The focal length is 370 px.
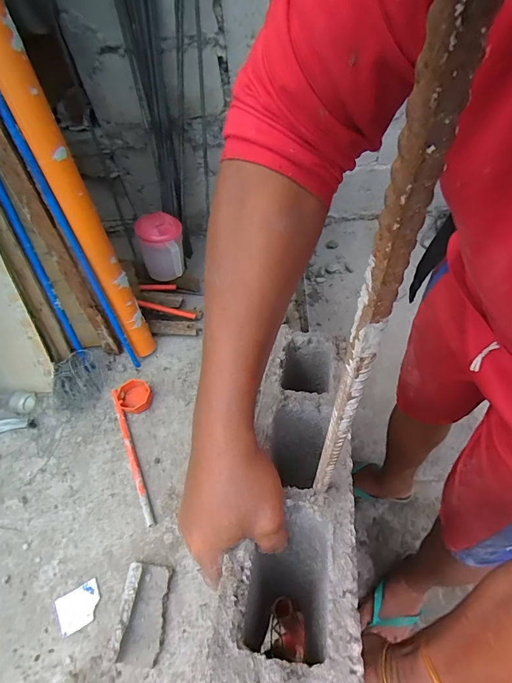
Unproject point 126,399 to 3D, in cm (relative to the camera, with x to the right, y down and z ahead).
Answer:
(-43.5, 19.6, 124.1)

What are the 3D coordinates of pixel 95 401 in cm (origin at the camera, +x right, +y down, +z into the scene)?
(-55.1, 20.6, 127.2)

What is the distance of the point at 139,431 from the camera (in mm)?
1201

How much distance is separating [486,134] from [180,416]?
44.84 inches

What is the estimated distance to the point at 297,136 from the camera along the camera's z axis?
23.5 cm

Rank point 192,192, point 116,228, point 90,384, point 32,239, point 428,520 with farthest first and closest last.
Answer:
1. point 116,228
2. point 192,192
3. point 90,384
4. point 32,239
5. point 428,520

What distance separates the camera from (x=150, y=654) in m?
0.859

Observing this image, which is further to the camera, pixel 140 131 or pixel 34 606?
pixel 140 131

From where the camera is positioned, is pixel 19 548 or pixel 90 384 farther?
pixel 90 384

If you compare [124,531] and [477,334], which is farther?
[124,531]

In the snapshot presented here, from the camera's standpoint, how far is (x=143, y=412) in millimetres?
1229

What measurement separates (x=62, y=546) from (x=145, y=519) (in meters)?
0.233

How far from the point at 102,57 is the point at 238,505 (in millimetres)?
1445

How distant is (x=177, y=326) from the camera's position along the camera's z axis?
4.439ft

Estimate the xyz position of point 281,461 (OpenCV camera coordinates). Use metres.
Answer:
(0.030, 0.142, 0.436)

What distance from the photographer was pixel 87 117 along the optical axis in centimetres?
132.3

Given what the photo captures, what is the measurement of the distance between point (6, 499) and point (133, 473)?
38.8 cm

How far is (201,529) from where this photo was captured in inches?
10.04

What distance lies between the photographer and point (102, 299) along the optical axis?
3.880 ft

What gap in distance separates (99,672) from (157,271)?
115.1 centimetres

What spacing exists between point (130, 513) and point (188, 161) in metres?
1.247

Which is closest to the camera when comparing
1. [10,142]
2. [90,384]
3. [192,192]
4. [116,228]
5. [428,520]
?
[10,142]

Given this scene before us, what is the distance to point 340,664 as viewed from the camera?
8.59 inches
